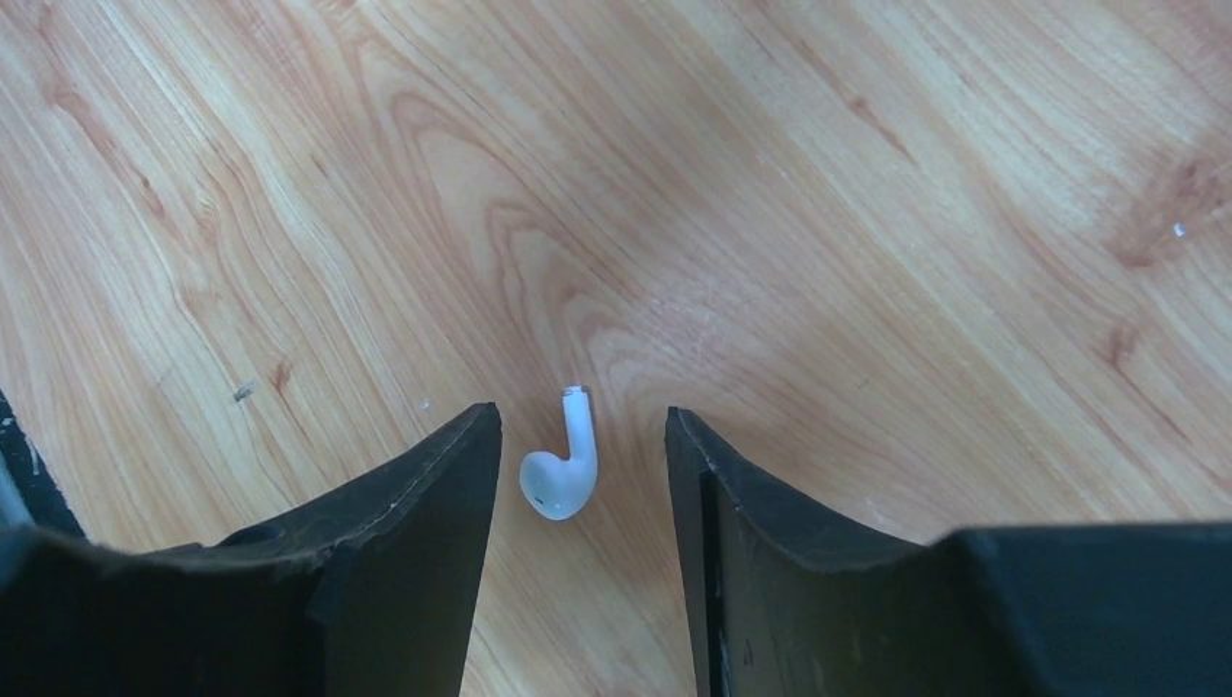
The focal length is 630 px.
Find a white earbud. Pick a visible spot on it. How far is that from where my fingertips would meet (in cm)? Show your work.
Where the fingertips would meet: at (584, 420), depth ≈ 14.9 cm
White earbud: at (558, 479), depth ≈ 15.8 cm
Forward = object depth - fingertip depth = 15.8 - 14.9 = 0.9 cm
Right of the fingertips ≈ -0.7 cm
Down from the fingertips ≈ 1.6 cm
Distance = √(forward² + right² + down²) = √(0.9² + (-0.7)² + 1.6²) = 2.0 cm
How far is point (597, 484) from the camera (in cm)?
15.7
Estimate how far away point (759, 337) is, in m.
0.148
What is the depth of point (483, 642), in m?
0.164
